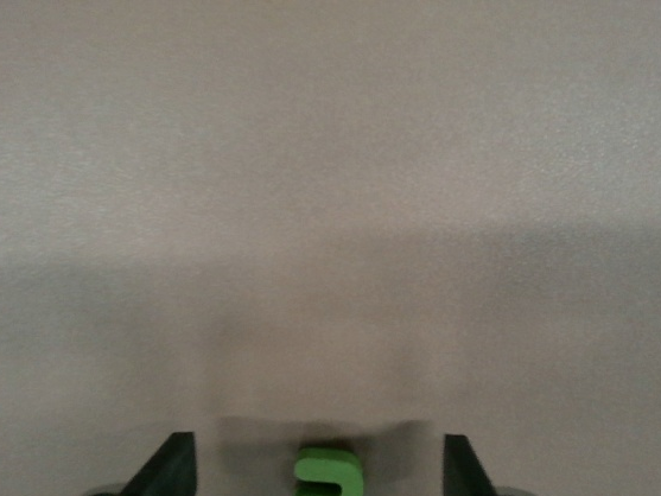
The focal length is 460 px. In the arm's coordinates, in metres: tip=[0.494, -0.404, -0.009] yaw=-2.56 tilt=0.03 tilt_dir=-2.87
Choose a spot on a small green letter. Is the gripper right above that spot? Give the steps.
Small green letter: at (329, 474)
Spot straight below the gripper: (319, 463)
Offset right in the picture ≈ 0.004 m
Offset up in the picture ≈ 0.001 m
Picture right, in the arm's axes = (cos(yaw), sin(yaw)) = (cos(-2.56), sin(-2.56)) = (-0.836, -0.549)
Picture up, in the arm's axes = (-sin(yaw), cos(yaw)) = (0.549, -0.836)
Move = offset right × picture right + offset up × picture up = 0.004 × (-0.836, -0.549) + 0.001 × (0.549, -0.836) = (-0.003, -0.003) m
Goal = tip + move = (0.494, -0.404) + (-0.003, -0.003) = (0.491, -0.407) m
Length of the move = √((-0.003)² + (-0.003)²) = 0.004 m
Lined up (within 0.02 m)? 0.004 < 0.02, so yes
